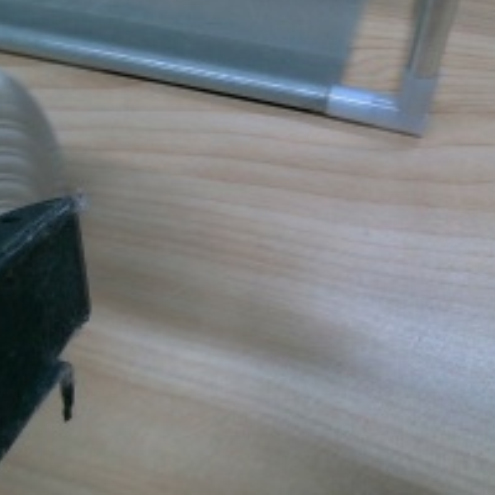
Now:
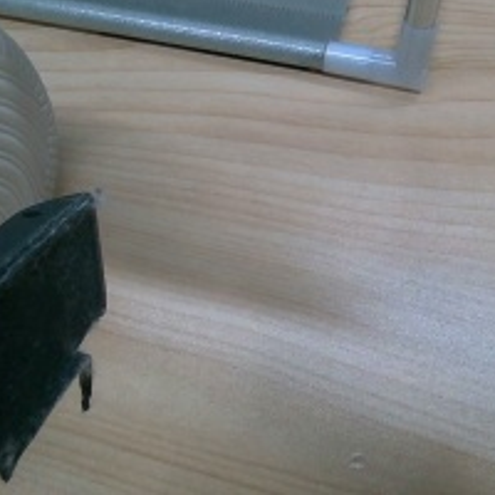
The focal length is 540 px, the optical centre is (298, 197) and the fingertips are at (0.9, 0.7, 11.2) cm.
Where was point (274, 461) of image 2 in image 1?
out of view
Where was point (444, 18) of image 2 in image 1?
[444, 63]
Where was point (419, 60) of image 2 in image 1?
[421, 106]
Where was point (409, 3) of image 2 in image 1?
[412, 54]
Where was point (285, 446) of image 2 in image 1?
out of view
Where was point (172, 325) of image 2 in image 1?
[176, 372]
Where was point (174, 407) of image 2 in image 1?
[179, 457]
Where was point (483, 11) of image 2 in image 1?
[481, 55]
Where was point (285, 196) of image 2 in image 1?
[288, 241]
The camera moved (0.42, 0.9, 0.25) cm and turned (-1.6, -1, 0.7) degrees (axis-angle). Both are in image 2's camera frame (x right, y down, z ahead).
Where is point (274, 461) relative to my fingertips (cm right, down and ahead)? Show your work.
In image 1: out of view, so can't triangulate
Depth by eye ≈ 12.4 cm
Right of the camera = (x - centre x) × depth / focal length = (274 - 298) × 12.4 / 540 = -0.6 cm
Down from the camera = (y - centre y) × depth / focal length = (461 - 197) × 12.4 / 540 = 6.1 cm
From the fingertips = (right, down, depth) - fingertips = (-0.6, 6.1, 12.4) - (0.9, 0.7, 11.2) = (-1.5, 5.4, 1.2) cm
Would closing now pinch that exact spot? no
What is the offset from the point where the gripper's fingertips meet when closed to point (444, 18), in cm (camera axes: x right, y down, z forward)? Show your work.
In image 1: (444, 63)
Lens distortion: small
With the camera's turn undone = (444, 63) rotated by (1.6, 1, -0.7) degrees = (454, 44)
Shift in y = 44 - 18 = 26 px
Pixels from centre = 44 - 197 = -153 px
Depth = (focal length × move down - pixels from centre × move ahead) / shift = (540 × 0.9 - (-153) × 0.25) / 26 = (486 - (-38.25)) / 26 = 524.25 / 26 = 20.2 cm
Right of the camera = (x - centre x) × depth / focal length = (444 - 298) × 20.2 / 540 = 5.5 cm
Down from the camera = (y - centre y) × depth / focal length = (18 - 197) × 20.2 / 540 = -6.7 cm
From the fingertips = (right, down, depth) - fingertips = (5.5, -6.7, 20.2) - (0.9, 0.7, 11.2) = (4.6, -7.4, 9.0) cm
Would closing now pinch that exact spot? no
